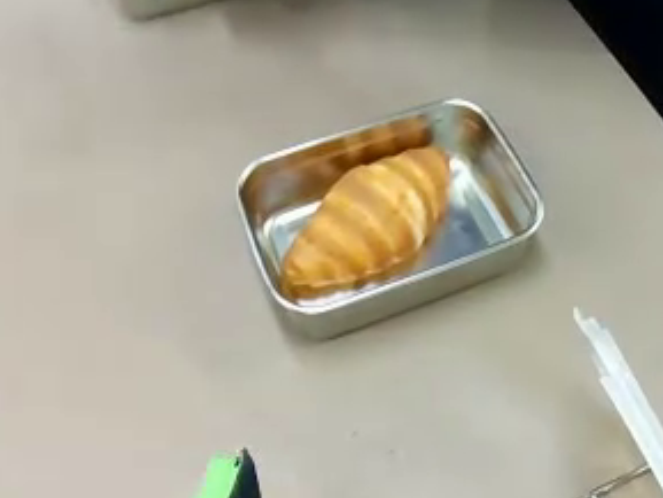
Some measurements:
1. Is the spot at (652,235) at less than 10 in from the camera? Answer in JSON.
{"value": false}
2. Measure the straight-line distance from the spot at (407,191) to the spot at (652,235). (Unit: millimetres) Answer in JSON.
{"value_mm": 182}
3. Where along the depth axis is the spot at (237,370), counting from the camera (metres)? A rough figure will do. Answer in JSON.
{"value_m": 0.54}
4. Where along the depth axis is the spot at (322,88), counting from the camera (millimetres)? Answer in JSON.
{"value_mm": 663}
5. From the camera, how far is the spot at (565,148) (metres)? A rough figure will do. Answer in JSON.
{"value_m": 0.61}
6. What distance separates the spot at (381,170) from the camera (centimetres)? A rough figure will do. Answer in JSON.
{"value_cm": 56}
